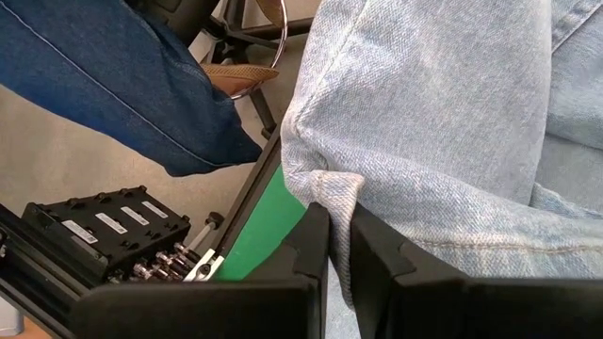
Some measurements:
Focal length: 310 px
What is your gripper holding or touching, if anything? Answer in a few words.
A fold of light blue denim

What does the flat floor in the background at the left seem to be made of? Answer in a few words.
Something like smooth concrete

At what distance from the camera does the surface at (191, 169) appear? Round it. Don't use digits.
fifty-three centimetres

closer to camera: the surface at (57, 34) or the denim garment at (332, 192)?
the denim garment at (332, 192)

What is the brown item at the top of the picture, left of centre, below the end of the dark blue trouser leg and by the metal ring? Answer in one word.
Shoe

